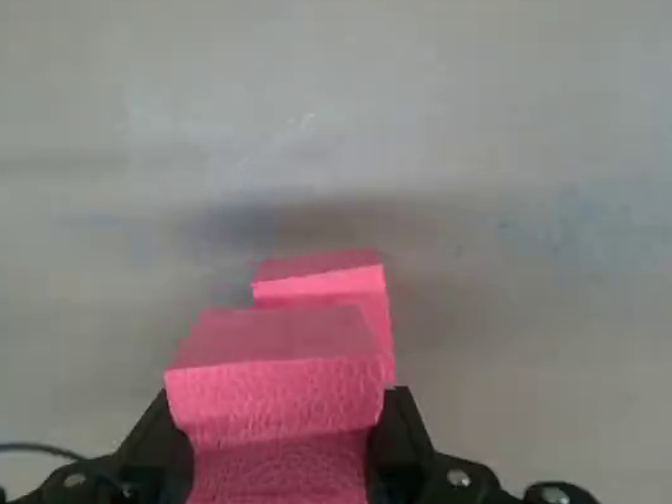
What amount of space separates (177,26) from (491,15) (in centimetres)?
17.2

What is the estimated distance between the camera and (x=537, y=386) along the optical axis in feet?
1.00

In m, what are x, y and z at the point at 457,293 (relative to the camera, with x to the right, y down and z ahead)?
(0.072, 0.025, 0.294)

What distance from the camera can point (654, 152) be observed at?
290mm

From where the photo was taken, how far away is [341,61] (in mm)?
271

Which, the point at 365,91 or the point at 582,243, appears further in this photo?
the point at 582,243

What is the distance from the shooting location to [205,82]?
26.8 cm

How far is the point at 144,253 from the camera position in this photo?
0.28 m

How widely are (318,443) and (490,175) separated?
0.689 ft

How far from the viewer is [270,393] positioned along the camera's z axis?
118 millimetres

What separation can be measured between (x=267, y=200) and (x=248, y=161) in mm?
24

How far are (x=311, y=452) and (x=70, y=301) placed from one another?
0.22 metres

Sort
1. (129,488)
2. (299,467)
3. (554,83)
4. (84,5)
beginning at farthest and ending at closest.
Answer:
(554,83) > (84,5) > (299,467) > (129,488)

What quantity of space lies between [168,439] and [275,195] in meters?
0.18

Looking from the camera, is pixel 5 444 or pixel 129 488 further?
pixel 5 444

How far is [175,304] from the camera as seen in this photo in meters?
0.28

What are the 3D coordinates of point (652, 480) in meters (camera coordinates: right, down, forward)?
(0.202, 0.146, 0.320)

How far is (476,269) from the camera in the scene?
0.961 ft

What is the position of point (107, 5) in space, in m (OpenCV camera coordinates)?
(-0.123, -0.133, 0.259)

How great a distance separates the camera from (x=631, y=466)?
31.8 cm

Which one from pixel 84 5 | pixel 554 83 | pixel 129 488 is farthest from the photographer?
pixel 554 83

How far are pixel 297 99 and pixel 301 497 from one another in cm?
21.0

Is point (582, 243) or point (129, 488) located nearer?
point (129, 488)
